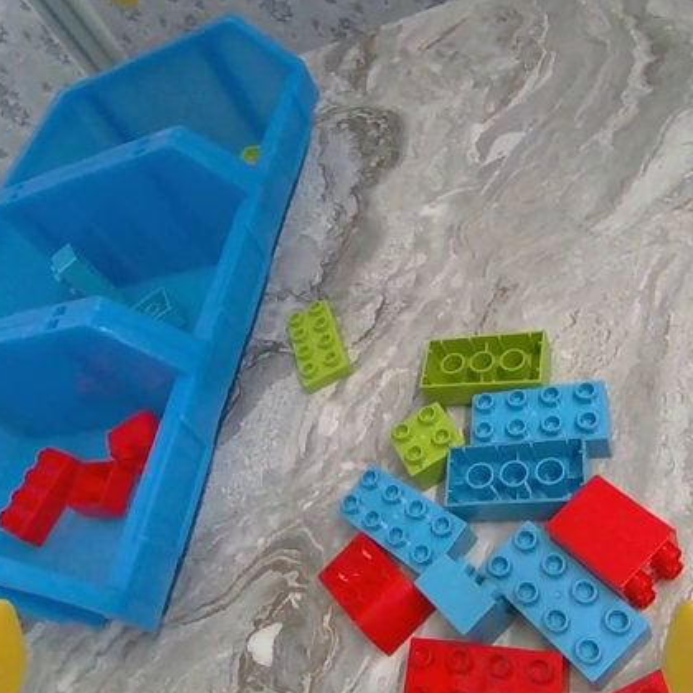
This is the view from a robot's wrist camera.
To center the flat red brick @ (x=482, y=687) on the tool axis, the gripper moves 58 mm right and 144 mm down.
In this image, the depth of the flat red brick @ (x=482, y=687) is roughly 257 mm.
